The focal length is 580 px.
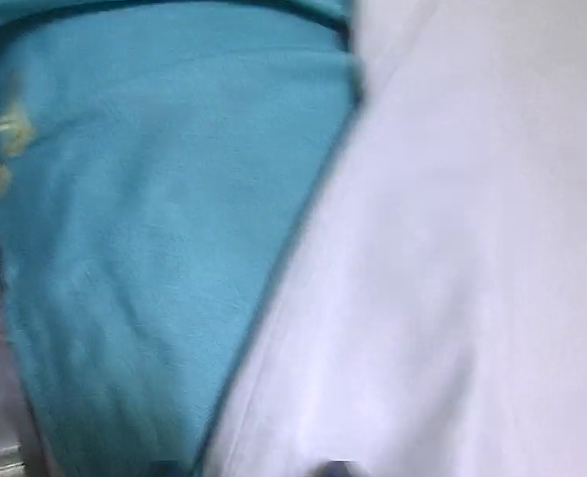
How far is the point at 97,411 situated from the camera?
6.38 inches

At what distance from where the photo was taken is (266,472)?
143 mm

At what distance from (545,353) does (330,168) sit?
104 millimetres

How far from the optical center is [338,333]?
170 mm

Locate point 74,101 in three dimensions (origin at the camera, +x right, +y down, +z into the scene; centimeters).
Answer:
(-7.7, -5.1, 19.5)

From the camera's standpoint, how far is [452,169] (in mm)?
219

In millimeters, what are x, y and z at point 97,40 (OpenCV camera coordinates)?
(-72, -77, 203)

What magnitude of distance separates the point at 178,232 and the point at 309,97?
0.07 meters

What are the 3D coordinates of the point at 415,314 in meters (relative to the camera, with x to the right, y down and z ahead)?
(0.039, 0.024, 0.183)

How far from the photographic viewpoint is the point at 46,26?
0.21 meters

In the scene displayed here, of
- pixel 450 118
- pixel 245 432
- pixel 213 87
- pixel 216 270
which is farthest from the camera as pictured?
pixel 450 118

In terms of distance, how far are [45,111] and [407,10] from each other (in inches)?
6.45

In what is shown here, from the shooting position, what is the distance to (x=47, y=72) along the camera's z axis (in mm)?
201

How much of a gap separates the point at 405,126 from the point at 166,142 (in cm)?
9.0

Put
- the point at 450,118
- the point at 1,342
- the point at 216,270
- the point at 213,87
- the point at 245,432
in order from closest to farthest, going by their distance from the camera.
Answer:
the point at 245,432
the point at 216,270
the point at 213,87
the point at 450,118
the point at 1,342

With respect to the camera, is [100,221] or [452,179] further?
[452,179]

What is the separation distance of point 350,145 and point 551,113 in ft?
0.44

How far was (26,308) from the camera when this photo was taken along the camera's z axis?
18.1 centimetres

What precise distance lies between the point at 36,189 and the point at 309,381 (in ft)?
0.38

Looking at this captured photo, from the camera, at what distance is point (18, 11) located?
20.1 cm

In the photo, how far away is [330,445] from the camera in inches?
6.01

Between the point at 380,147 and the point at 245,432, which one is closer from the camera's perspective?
the point at 245,432

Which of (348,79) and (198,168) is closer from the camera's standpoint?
(198,168)
